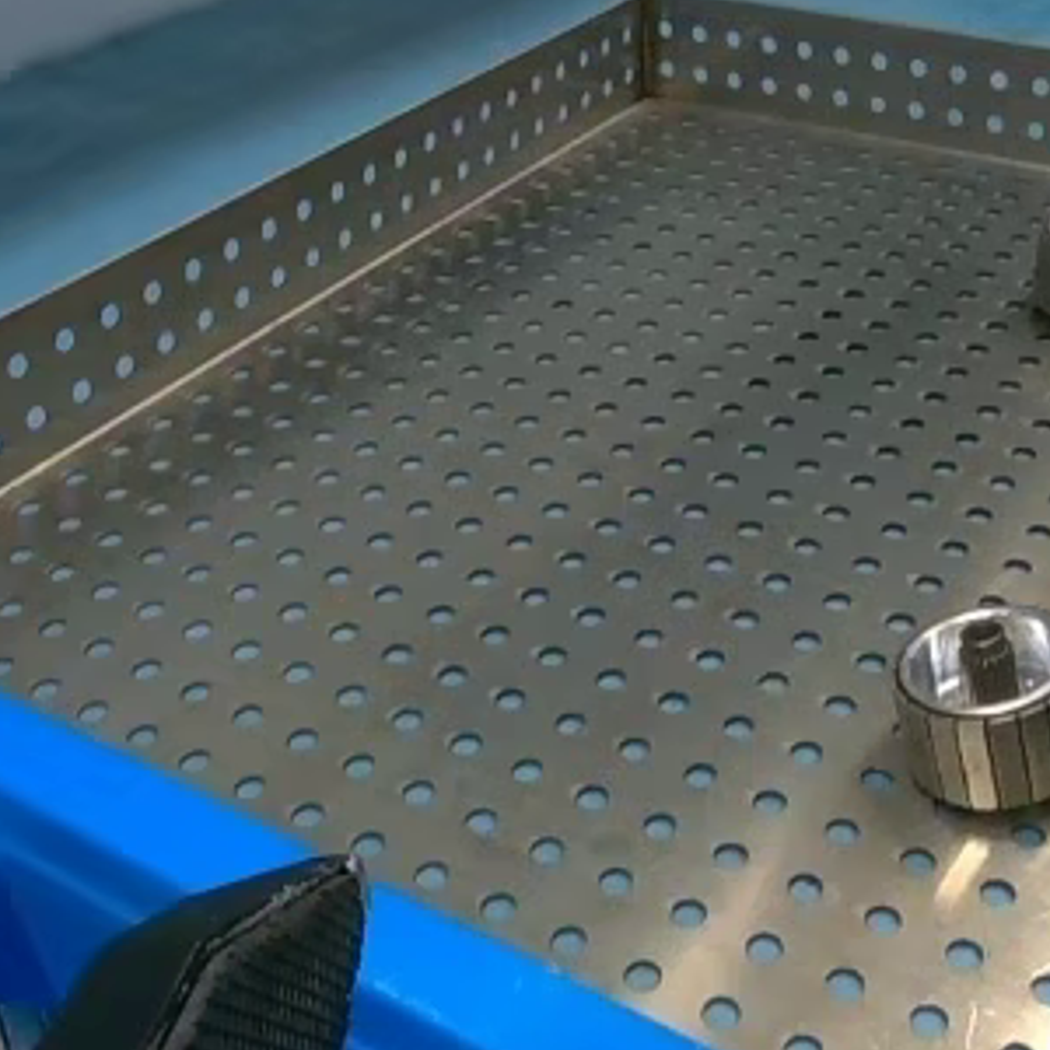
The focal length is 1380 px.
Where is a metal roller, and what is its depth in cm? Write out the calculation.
Location: (988, 687)
Edges: (983, 609), (1008, 807)
Size in pixels = sqrt((1008 - 983)**2 + (807 - 609)**2) = 200 px
Physical size ~ 3.7 cm
Depth = focal length * physical size / size in pixels = 1380 * 3.7 / 200 = 25.5 cm
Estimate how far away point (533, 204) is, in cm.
44.7
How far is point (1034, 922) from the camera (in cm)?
23.4
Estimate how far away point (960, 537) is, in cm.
31.5
